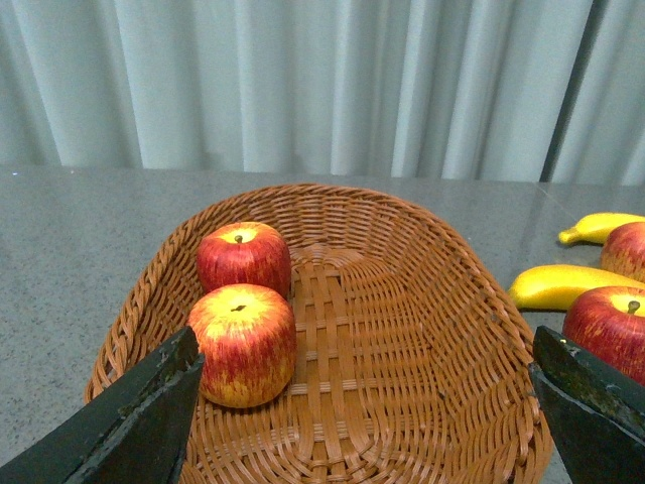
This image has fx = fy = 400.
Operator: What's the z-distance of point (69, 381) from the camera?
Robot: 27.5 centimeters
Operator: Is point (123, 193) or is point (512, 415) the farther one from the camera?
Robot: point (123, 193)
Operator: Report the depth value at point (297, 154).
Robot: 67.2 centimeters
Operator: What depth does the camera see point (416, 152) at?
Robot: 64.4 centimeters
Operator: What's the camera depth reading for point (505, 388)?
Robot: 21.7 centimeters
